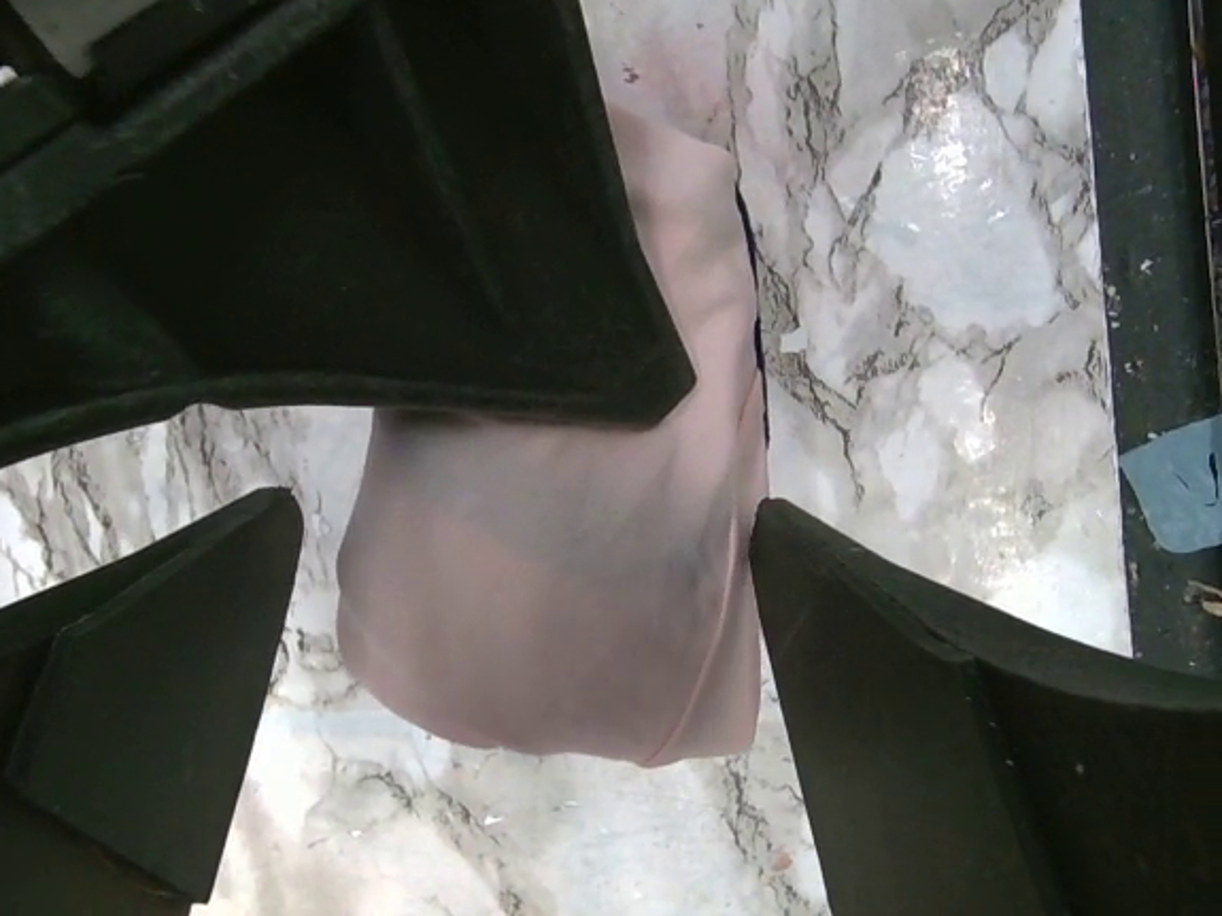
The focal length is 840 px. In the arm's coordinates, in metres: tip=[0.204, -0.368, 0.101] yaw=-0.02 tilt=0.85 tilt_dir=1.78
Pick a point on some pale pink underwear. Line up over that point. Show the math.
Pale pink underwear: at (564, 579)
Spot straight below the gripper: (511, 520)
Gap right in the picture ≈ 0.014 m
Gap up in the picture ≈ -0.005 m
Picture right, in the arm's axes = (cos(yaw), sin(yaw)) = (cos(-0.02), sin(-0.02)) = (1.000, -0.020)
Picture up, in the arm's axes = (-sin(yaw), cos(yaw)) = (0.020, 1.000)
Move = gap right · picture right + gap up · picture up = 0.014 · (1.000, -0.020) + (-0.005) · (0.020, 1.000) = (0.014, -0.005) m
Goal = tip + move = (0.204, -0.368) + (0.014, -0.005) = (0.218, -0.373) m
Distance to move = √(0.014² + (-0.005)²) = 0.015 m
Lined up before the move (within 0.02 m)? 0.015 < 0.02, so yes
